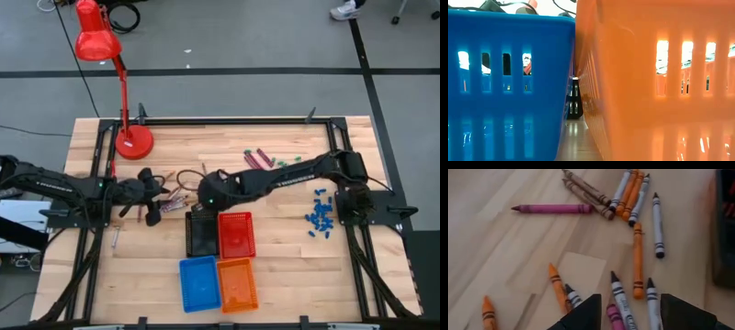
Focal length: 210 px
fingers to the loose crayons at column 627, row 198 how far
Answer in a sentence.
Right now, the loose crayons at column 627, row 198 is 0.167 m from the gripper tips.

